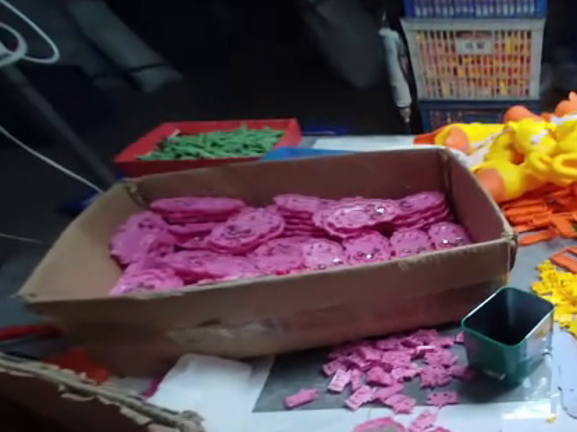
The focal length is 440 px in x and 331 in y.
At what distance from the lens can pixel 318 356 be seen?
516 mm

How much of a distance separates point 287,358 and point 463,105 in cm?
191.0

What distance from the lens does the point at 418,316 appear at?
0.469 m

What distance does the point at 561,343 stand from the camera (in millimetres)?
397

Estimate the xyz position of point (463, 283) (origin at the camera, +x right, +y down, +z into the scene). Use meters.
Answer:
(0.161, 0.086, 0.430)

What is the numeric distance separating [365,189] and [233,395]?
1.295ft

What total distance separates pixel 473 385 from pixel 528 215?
0.366 metres

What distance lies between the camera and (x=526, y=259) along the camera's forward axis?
544 millimetres

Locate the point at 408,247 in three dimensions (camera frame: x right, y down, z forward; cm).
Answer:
(14.1, 4.8, 58.9)

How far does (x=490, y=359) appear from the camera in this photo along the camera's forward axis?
397mm

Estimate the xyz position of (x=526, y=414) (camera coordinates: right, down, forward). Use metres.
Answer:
(0.197, 0.242, 0.343)

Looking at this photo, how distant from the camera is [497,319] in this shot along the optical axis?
1.365 feet

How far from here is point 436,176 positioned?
2.103ft

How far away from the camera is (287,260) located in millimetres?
588

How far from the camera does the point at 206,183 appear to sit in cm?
73.2
